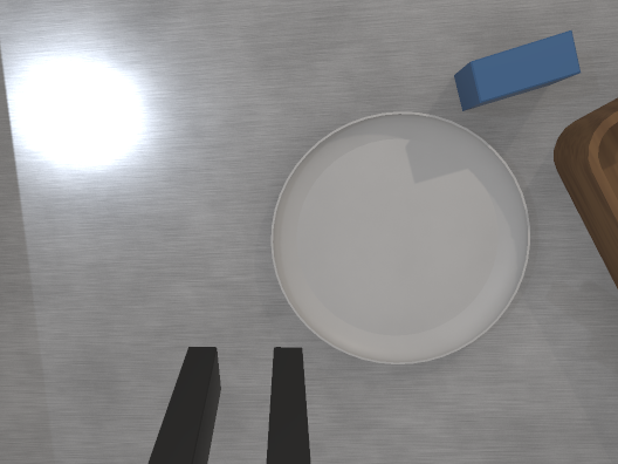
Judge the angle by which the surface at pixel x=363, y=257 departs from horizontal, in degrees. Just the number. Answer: 0
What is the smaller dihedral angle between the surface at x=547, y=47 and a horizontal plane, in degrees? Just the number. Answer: 0
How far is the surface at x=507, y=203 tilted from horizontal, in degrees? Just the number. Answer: 30
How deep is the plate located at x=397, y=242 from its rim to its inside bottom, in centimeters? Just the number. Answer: 1.1
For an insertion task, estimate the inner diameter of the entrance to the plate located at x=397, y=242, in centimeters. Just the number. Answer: 15.2
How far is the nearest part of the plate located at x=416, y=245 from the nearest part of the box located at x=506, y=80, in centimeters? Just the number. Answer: 1.0
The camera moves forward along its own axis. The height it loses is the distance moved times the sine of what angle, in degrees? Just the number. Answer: 81
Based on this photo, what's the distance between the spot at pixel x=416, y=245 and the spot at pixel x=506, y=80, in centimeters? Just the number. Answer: 10.6
